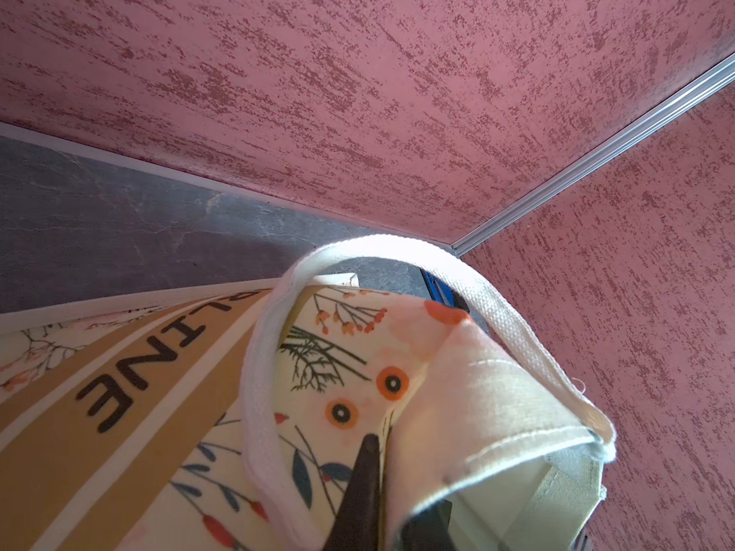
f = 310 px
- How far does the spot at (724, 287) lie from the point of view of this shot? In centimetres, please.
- 56.8 centimetres.
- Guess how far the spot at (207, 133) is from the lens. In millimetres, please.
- 399 millimetres.
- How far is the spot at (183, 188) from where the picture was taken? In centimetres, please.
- 40.8 centimetres.
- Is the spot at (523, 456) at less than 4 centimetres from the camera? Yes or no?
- No.
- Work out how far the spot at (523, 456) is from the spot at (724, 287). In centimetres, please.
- 83.1 centimetres.
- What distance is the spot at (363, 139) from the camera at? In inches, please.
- 18.5 inches.
